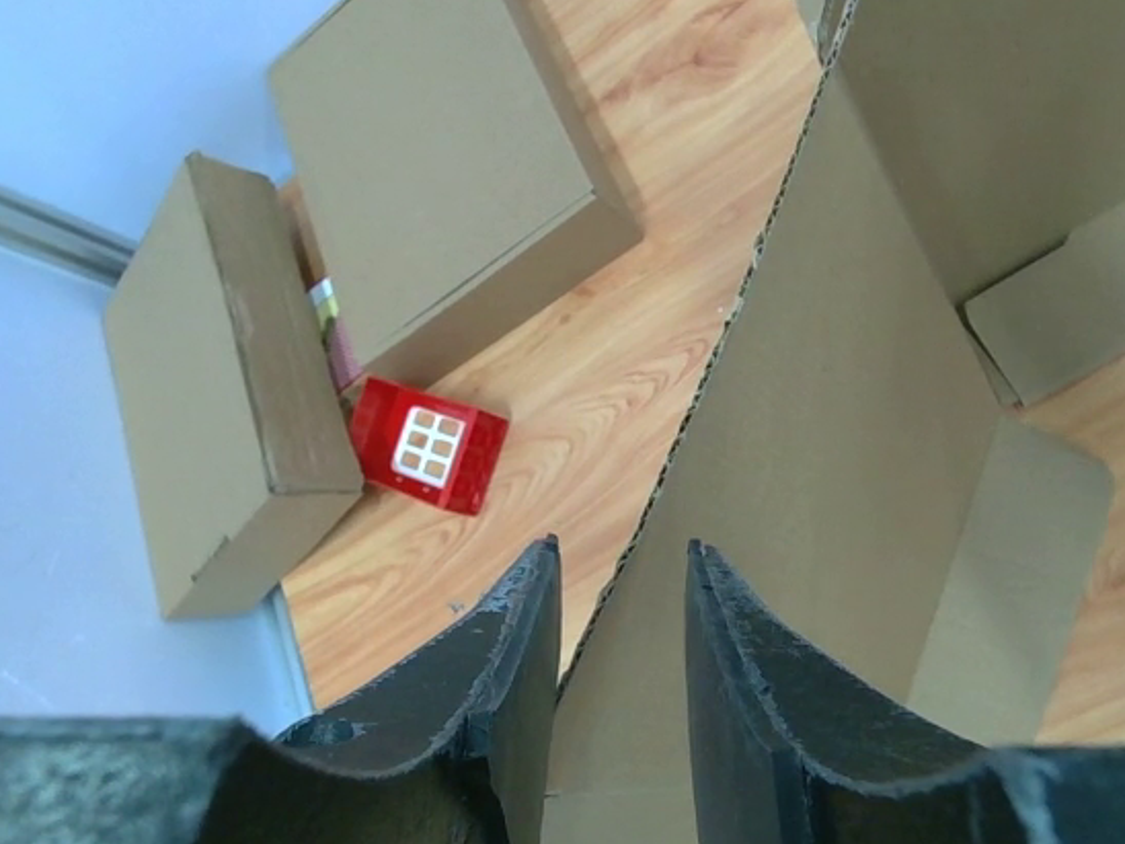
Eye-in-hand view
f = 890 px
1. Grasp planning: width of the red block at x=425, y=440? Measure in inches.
Around 2.5in
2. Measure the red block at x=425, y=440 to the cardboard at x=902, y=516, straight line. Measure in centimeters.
Around 30.4cm
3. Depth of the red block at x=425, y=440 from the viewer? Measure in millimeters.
Around 548mm
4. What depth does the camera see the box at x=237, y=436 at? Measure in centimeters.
Around 52.8cm
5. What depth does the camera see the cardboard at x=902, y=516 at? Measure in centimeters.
Around 35.9cm
